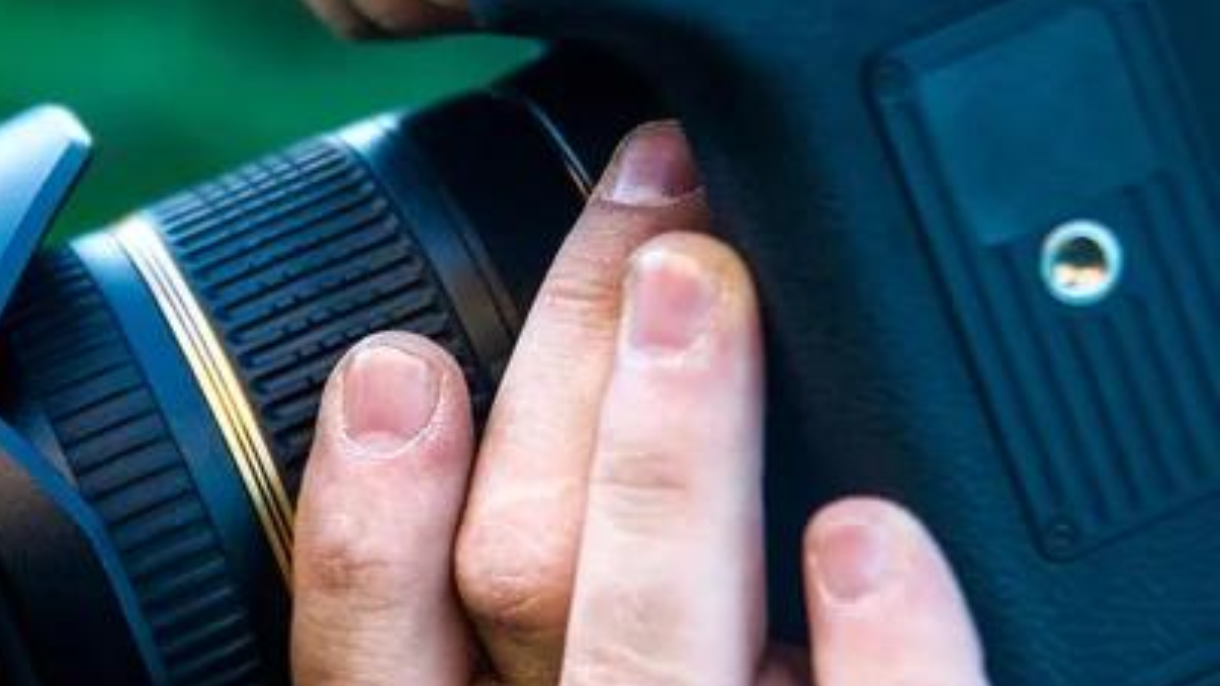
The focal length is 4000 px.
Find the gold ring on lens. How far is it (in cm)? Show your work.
Position in the image: (213, 383)
Endpoints: (135, 217), (289, 581)
Size in pixels = sqrt((289 - 135)^2 + (581 - 217)^2) = 395 px
Physical size: about 4.2 cm
Distance = focal length * physical size / size in pixels = 4000 * 4.2 / 395 = 42.5 cm
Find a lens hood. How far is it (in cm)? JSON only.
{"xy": [44, 544], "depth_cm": 41.6}
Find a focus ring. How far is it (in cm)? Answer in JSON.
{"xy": [147, 520], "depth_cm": 42.4}
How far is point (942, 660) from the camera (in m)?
0.375
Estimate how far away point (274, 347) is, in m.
0.429
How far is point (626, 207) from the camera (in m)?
0.405
